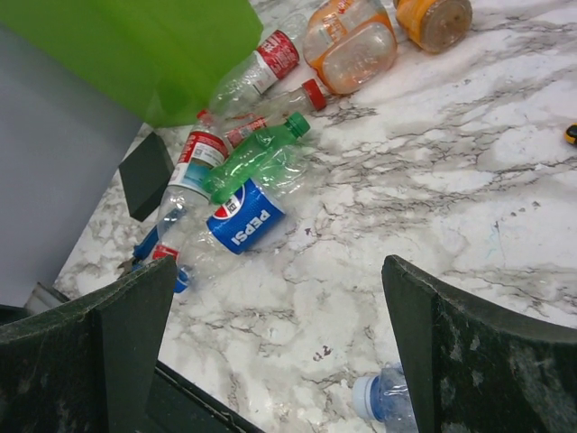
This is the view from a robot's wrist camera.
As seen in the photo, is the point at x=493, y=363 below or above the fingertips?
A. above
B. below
B
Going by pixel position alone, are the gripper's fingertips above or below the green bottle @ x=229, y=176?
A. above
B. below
B
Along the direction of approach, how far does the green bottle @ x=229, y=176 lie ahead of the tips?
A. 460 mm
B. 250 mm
B
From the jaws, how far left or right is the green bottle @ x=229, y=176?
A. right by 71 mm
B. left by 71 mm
B
